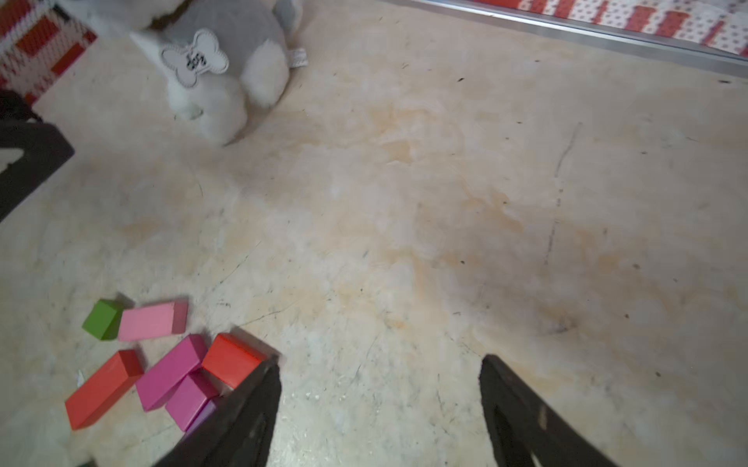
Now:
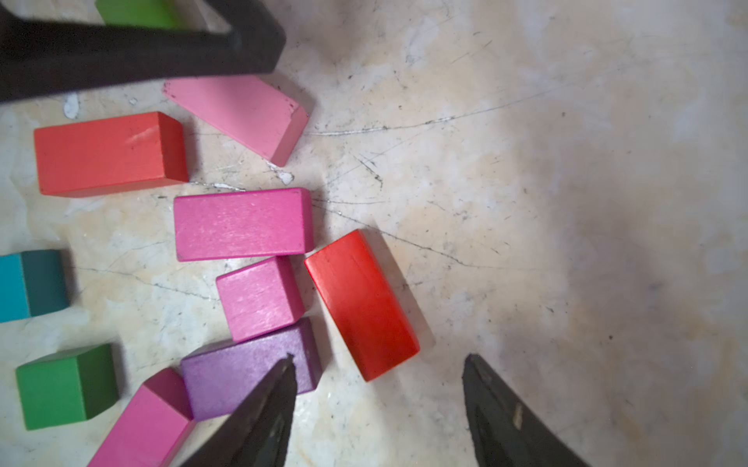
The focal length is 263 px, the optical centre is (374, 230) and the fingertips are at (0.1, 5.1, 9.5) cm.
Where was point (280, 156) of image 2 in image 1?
[178, 327]
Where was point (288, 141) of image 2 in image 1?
[179, 318]
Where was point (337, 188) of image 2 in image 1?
[211, 322]
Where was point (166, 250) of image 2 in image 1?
[142, 417]
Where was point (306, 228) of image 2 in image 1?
[199, 350]
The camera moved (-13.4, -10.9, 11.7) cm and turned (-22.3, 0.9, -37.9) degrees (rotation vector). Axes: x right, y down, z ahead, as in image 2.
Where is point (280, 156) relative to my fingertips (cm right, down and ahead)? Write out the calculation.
In image 1: (178, 327)
Lens distortion: small
Without the rotation = (178, 327) rotated by (22.3, -0.9, 37.9) degrees = (180, 82)
Shift in x = 180 - 280 = -100 px
Pixels from centre = 180 - 374 = -194 px
Depth = (focal length * move right - pixels from centre * move ahead) / shift = (263 * (-13.4) - (-194) * 11.7) / (-100) = (-3524.2 - (-2269.8)) / (-100) = -1254.4 / (-100) = 12.5 cm
Right of the camera ~ -4.5 cm
Down from the camera ~ -3.3 cm
Offset = (right, down, depth) - fingertips = (-4.5, -3.3, 12.5) - (0.1, 5.1, 9.5) = (-4.6, -8.4, 3.0) cm
If I closed now, would that point be between the fingertips? no
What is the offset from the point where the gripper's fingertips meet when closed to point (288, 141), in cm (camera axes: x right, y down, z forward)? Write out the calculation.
In image 1: (179, 318)
Lens distortion: small
Without the rotation = (179, 318) rotated by (22.3, -0.9, 37.9) degrees = (184, 74)
Shift in x = 184 - 288 = -104 px
Pixels from centre = 184 - 374 = -190 px
Depth = (focal length * move right - pixels from centre * move ahead) / shift = (263 * (-13.4) - (-190) * 11.7) / (-104) = (-3524.2 - (-2223)) / (-104) = -1301.2 / (-104) = 12.5 cm
Right of the camera ~ -4.1 cm
Down from the camera ~ -4.0 cm
Offset = (right, down, depth) - fingertips = (-4.1, -4.0, 12.5) - (0.1, 5.1, 9.5) = (-4.2, -9.1, 3.0) cm
If I closed now, would that point be between the fingertips? no
